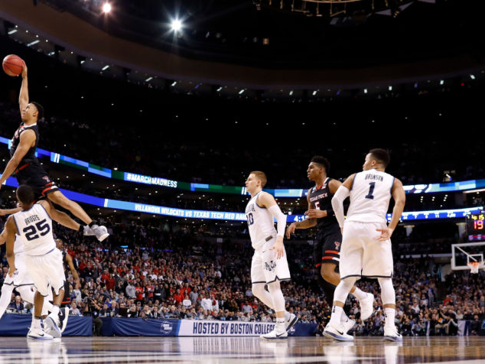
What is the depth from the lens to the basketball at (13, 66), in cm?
728.1
